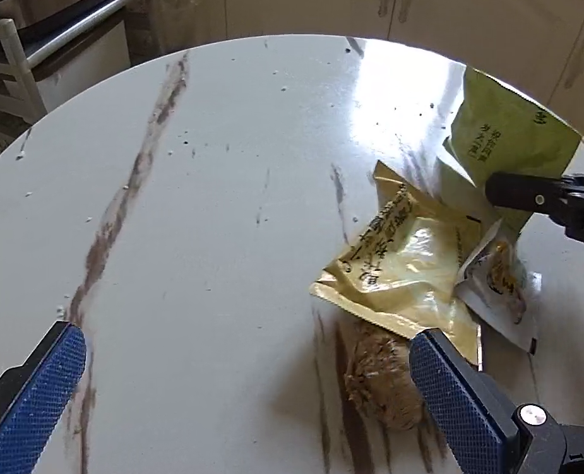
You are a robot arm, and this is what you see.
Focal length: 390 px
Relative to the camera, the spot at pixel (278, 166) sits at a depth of 0.24 m.
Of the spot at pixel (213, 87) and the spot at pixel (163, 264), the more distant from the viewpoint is the spot at pixel (213, 87).
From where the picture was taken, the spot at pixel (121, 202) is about 0.22 m away.
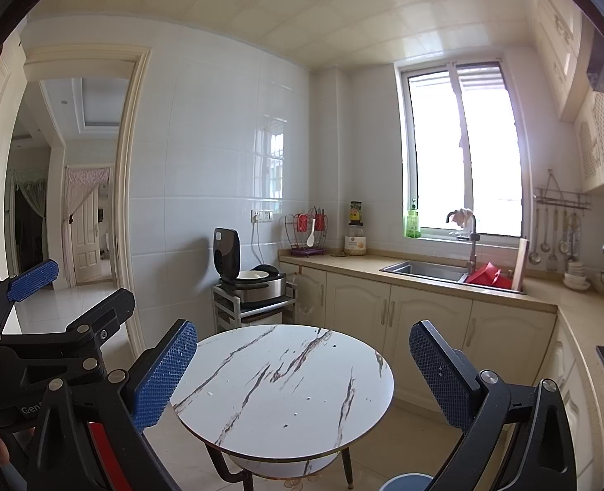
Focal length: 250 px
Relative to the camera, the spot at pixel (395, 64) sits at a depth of 1.50 m.
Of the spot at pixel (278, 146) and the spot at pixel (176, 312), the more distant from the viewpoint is the spot at pixel (278, 146).
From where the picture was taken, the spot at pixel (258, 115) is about 1.52 m away.
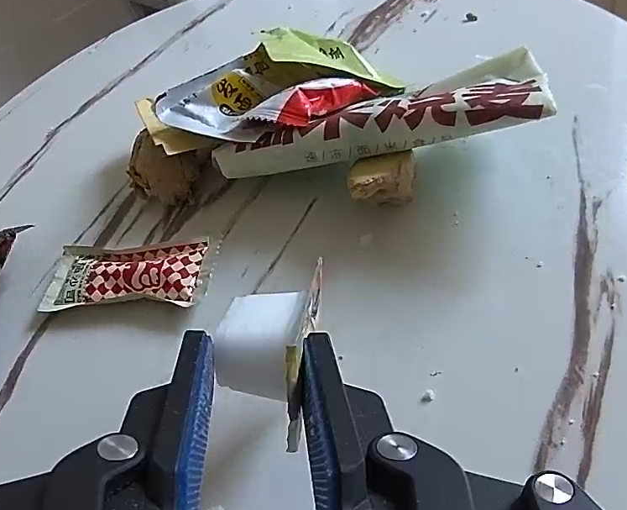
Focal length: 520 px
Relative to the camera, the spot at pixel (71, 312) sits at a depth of 0.20 m.
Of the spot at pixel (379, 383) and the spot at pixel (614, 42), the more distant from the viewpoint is the spot at pixel (614, 42).
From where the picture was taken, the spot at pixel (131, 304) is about 0.20 m away.
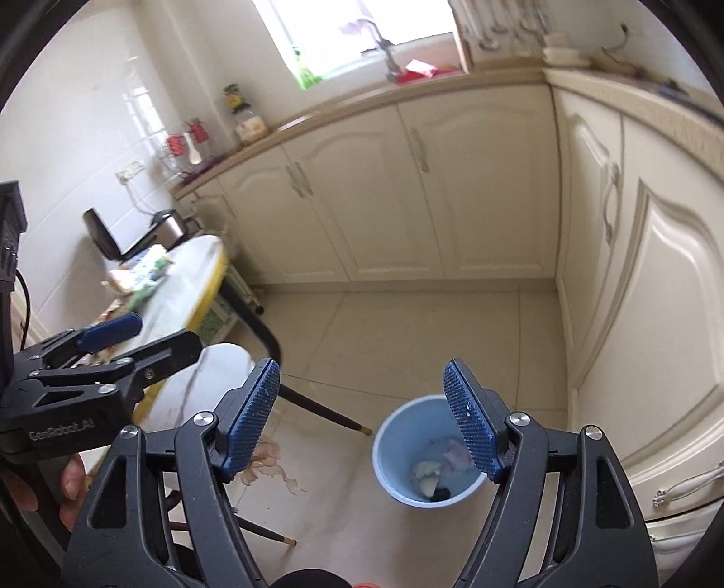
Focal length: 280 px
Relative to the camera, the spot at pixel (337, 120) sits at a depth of 0.69 m.
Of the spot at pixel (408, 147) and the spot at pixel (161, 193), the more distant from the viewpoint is the spot at pixel (161, 193).
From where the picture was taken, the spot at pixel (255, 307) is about 1.40 m away.
